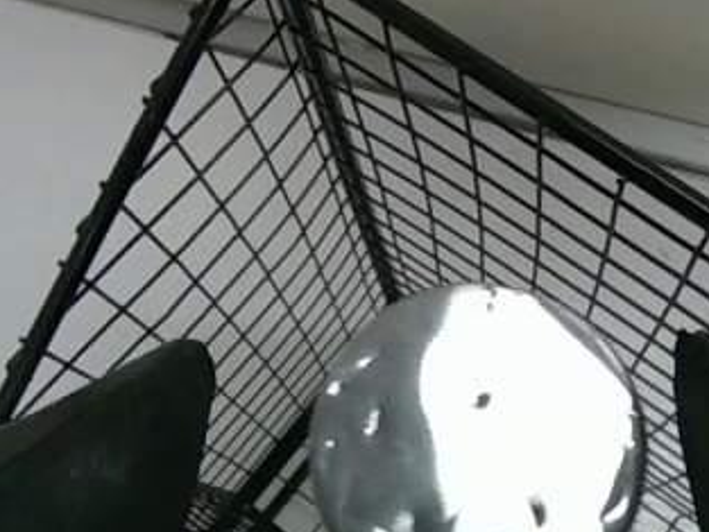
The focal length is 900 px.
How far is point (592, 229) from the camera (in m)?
0.364
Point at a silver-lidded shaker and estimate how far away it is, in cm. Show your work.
Location: (472, 483)
Edge pixels: (327, 382), (631, 524)
Size in pixels = √((631 − 327)² + (524 − 382)²) = 336 px
True size ≈ 5.6 cm
Depth = focal length × true size / size in pixels = 900 × 5.6 / 336 = 15.0 cm
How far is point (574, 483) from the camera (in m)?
0.148
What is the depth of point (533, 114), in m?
0.119
